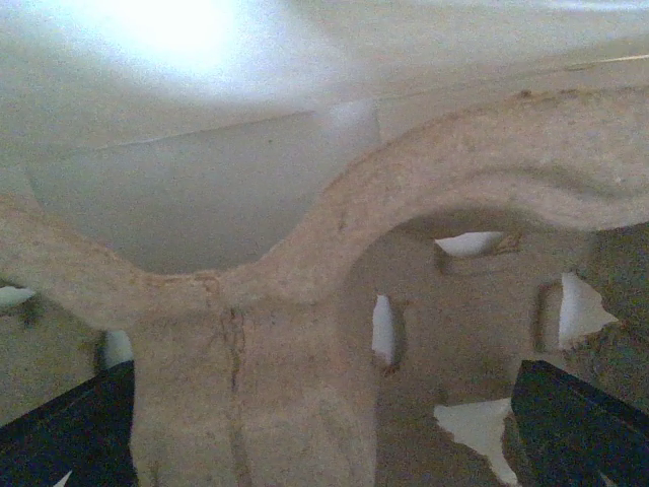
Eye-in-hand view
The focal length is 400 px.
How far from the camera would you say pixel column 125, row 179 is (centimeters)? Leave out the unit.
9

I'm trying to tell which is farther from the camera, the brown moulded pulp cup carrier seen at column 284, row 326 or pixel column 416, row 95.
pixel column 416, row 95

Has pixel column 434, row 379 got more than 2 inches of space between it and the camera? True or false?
True.

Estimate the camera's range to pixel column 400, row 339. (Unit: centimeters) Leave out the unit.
10

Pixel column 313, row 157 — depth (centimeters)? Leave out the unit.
9

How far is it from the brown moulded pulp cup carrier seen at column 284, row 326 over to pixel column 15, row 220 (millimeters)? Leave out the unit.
43

